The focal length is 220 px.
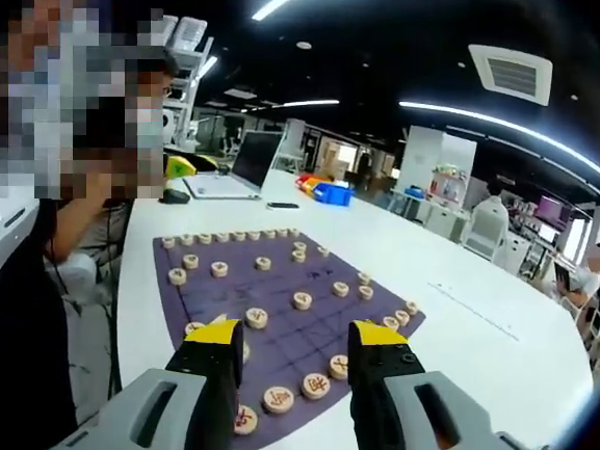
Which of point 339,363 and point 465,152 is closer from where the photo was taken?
point 339,363

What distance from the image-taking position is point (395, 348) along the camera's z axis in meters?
0.075

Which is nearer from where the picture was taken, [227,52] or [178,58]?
[178,58]

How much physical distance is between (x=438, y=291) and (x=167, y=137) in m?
0.643

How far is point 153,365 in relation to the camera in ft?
0.484

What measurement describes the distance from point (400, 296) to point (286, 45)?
3.623 meters

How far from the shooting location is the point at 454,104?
2603 mm

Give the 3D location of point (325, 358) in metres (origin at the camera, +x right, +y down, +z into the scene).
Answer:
(0.031, 0.154, 0.220)

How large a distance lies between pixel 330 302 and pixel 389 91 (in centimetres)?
426.8

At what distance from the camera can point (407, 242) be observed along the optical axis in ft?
2.315

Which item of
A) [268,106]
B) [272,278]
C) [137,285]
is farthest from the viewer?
[268,106]

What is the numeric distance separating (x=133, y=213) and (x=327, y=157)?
564.4cm

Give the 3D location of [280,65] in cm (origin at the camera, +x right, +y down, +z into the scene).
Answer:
(-35.0, -296.7, 329.8)

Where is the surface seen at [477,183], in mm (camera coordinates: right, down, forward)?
(4247, -965, 3886)

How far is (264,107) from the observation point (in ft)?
17.179

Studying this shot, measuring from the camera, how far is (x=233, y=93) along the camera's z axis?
4.662m

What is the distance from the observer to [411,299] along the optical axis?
37.0 cm

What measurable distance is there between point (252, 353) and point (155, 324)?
11.9 centimetres

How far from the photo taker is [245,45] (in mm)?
2623

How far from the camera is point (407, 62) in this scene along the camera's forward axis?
2.105 m

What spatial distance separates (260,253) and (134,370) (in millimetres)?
319

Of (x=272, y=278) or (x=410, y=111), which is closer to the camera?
(x=272, y=278)

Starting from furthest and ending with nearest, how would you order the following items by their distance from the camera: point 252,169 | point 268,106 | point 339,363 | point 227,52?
point 268,106 → point 227,52 → point 252,169 → point 339,363
